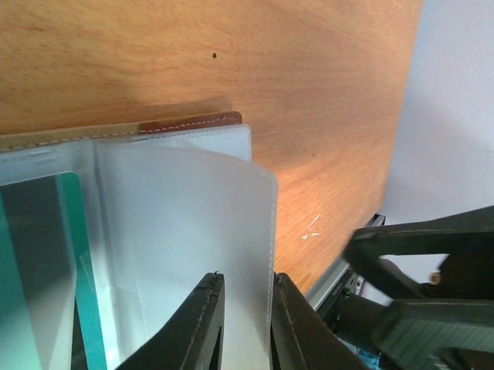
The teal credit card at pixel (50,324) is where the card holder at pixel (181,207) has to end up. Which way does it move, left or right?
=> left
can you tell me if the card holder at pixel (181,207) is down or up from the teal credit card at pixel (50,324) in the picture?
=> up
